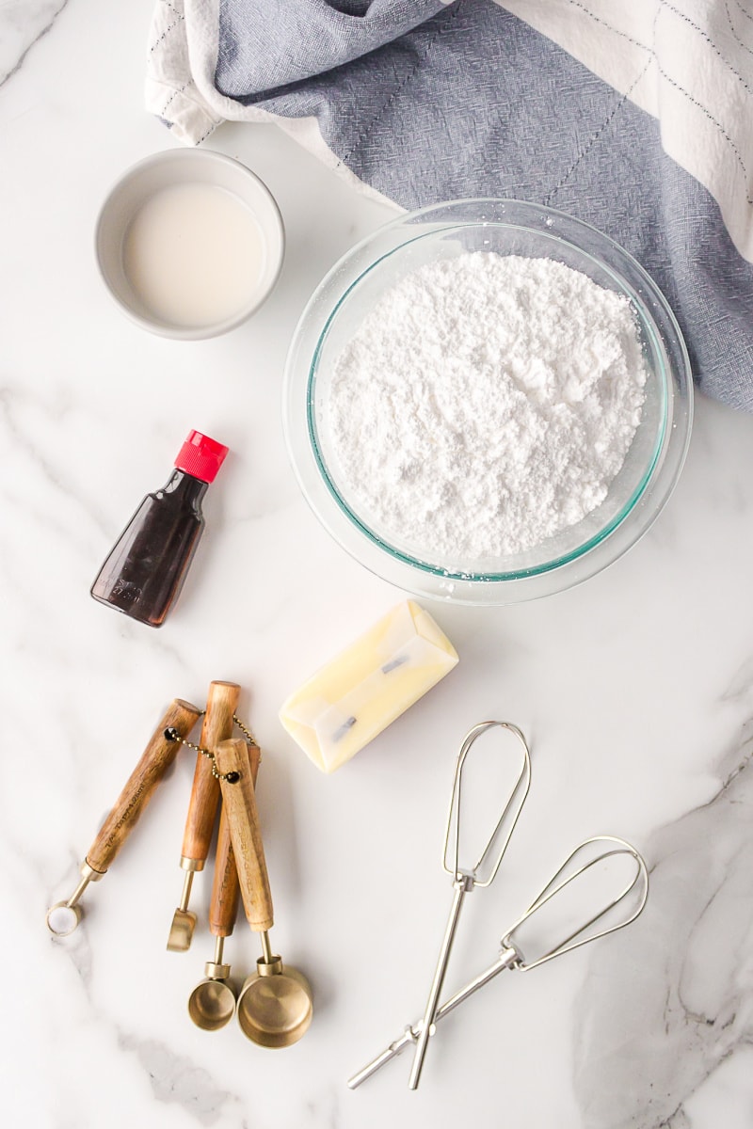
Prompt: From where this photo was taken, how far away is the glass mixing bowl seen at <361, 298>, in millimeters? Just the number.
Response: 486

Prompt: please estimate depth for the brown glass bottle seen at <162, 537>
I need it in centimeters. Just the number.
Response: 49.9

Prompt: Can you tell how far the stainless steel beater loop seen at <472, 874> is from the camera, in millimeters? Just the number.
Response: 517

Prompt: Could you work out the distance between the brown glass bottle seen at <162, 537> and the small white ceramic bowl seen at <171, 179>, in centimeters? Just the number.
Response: 16.5

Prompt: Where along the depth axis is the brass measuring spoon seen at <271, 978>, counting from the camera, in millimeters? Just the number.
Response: 513

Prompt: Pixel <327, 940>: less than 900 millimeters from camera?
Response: Yes.

